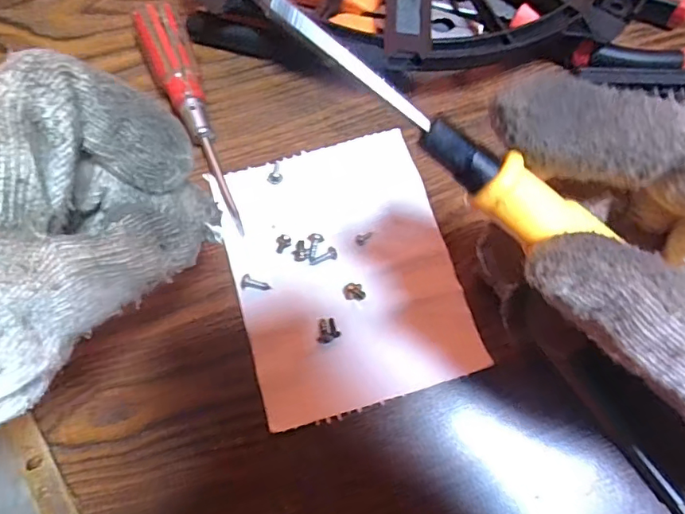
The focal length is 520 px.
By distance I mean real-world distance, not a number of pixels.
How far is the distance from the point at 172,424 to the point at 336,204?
5.17 inches

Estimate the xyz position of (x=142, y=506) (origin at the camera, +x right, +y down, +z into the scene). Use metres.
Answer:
(-0.087, 0.109, 0.225)

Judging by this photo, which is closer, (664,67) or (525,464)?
(525,464)

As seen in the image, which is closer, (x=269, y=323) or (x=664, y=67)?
(x=269, y=323)

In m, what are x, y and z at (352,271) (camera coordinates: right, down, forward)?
(0.005, 0.007, 0.256)

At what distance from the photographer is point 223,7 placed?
267 mm

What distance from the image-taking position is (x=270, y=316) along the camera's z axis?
0.248 meters

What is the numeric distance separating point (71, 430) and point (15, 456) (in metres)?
0.024

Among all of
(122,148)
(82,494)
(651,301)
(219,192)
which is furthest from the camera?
(219,192)

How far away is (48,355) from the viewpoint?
14.0cm

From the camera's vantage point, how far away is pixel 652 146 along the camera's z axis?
0.139m

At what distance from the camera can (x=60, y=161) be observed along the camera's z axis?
0.453 ft

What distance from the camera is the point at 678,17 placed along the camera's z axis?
0.292 metres

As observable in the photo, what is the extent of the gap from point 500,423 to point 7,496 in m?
0.218

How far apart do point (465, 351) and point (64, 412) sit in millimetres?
185

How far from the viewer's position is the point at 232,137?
0.279m

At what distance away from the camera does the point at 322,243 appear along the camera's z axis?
0.259 metres

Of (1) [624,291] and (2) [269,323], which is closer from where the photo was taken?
(1) [624,291]

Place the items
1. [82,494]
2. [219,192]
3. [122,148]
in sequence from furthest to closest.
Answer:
1. [219,192]
2. [82,494]
3. [122,148]

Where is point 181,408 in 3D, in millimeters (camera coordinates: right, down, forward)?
(-74, 70, 238)

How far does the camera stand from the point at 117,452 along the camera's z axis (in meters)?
0.231

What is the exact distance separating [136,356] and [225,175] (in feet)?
0.328

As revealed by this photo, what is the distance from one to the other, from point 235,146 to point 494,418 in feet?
0.611
